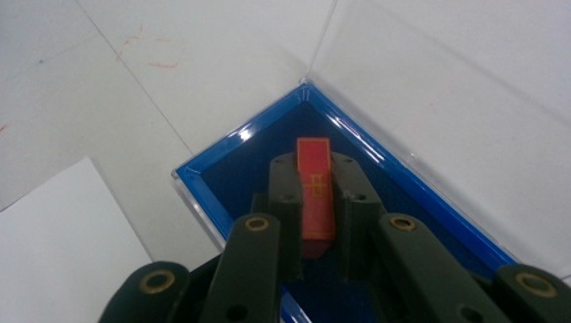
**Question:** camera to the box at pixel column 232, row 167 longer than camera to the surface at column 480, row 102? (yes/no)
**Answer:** No.

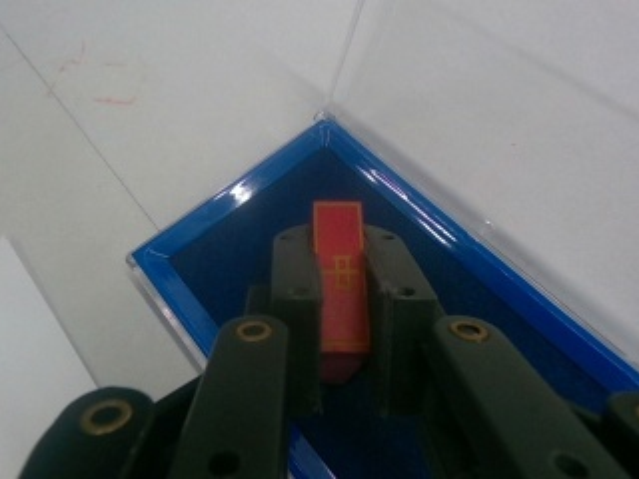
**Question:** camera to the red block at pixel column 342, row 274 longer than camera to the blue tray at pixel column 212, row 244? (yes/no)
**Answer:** No.

